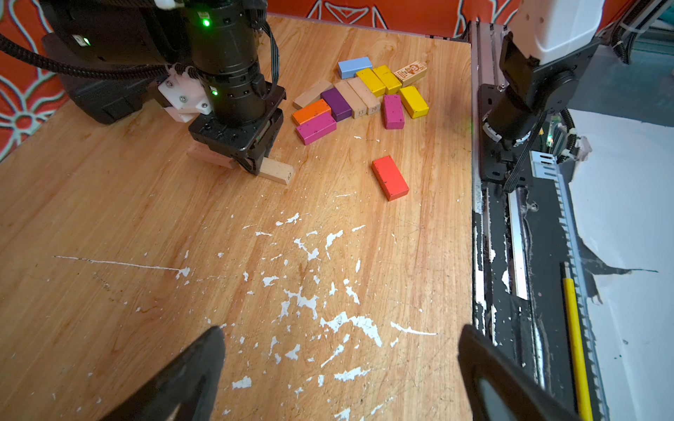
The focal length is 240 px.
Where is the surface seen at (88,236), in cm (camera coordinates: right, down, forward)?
(-33.5, 4.2, 31.3)

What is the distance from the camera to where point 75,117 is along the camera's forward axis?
0.409 metres

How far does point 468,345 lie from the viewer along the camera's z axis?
0.089 m

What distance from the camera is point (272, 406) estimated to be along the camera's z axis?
0.768 ft

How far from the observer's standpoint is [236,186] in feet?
1.139

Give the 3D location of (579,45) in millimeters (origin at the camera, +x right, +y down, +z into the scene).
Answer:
(259, -160, 256)

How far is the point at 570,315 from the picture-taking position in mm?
265

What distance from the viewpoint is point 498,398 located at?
0.239 ft

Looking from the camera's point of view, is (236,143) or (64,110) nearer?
(236,143)

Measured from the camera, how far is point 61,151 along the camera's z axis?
37.6 centimetres

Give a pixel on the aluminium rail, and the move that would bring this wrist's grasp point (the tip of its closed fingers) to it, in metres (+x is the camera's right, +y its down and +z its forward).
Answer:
(478,182), offset (0.204, -0.078, 0.257)

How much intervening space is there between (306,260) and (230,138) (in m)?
0.158

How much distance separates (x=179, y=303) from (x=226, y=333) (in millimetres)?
68

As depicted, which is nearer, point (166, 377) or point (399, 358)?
point (166, 377)

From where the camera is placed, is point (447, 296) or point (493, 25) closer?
point (447, 296)

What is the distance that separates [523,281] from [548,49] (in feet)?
0.808

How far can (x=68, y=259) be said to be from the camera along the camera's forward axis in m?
0.299

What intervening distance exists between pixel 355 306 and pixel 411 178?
0.189 meters
